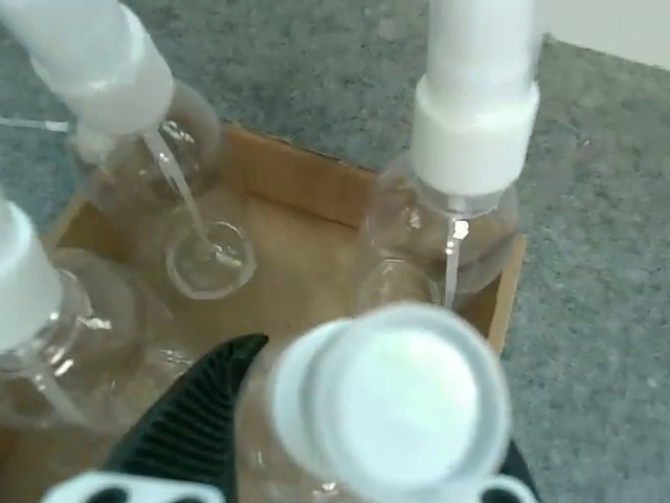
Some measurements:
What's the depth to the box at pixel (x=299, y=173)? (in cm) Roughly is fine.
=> Roughly 19 centimetres
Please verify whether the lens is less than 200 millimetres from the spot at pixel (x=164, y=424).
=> Yes
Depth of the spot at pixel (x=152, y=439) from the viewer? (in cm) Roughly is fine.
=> Roughly 8 centimetres
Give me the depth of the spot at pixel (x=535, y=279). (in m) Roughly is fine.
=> Roughly 0.21 metres
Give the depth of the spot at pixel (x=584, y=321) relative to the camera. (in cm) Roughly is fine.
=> Roughly 20 centimetres
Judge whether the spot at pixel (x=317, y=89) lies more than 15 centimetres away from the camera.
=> Yes
